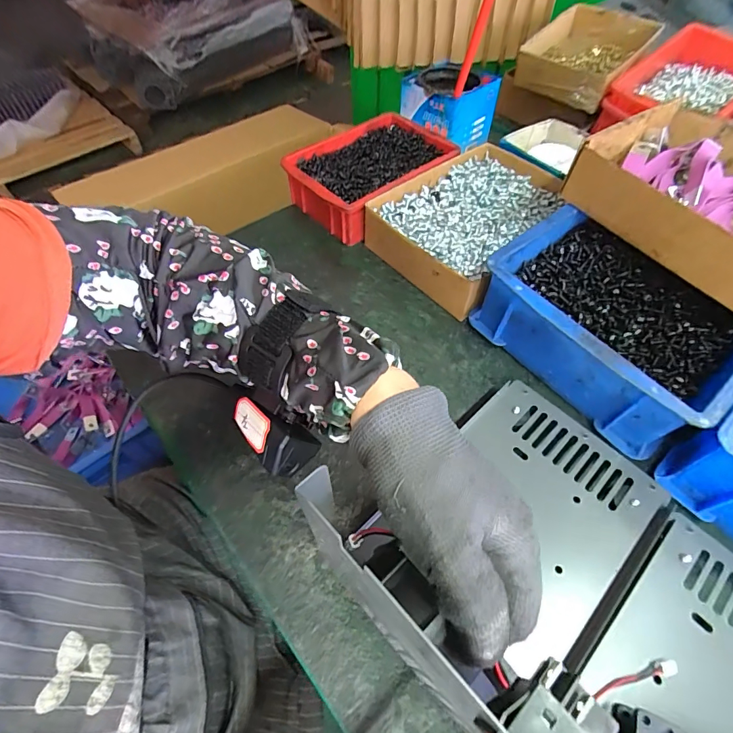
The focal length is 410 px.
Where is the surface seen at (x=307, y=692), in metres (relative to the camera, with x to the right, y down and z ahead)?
(-0.062, 0.344, 0.436)

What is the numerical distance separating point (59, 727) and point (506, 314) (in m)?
0.395

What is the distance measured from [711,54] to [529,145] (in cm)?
29.7

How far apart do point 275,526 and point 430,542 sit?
0.190 meters

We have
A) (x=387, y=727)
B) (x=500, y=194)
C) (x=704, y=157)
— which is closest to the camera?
(x=387, y=727)

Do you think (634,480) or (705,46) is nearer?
(634,480)

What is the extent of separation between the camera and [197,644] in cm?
33.6

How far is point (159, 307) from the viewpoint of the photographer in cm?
25.1

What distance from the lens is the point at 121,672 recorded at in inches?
8.97

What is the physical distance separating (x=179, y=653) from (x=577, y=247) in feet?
1.664

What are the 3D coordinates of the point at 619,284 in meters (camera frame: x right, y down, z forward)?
(0.251, -0.081, 0.412)

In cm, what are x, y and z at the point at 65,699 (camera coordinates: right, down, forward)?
(-15.1, 16.7, 20.8)

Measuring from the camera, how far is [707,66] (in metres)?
0.601

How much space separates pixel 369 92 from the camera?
2.985 feet

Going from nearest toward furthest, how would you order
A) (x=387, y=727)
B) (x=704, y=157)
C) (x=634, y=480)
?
(x=387, y=727)
(x=634, y=480)
(x=704, y=157)

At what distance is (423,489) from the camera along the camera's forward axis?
0.169 m

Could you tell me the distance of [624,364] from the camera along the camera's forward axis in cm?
30.7

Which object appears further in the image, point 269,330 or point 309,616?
point 309,616

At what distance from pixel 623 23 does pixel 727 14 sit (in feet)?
1.545

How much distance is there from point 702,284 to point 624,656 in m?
0.298

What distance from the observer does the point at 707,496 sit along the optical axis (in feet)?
1.046

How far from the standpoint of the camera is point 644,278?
411mm

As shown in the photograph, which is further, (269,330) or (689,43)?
(689,43)
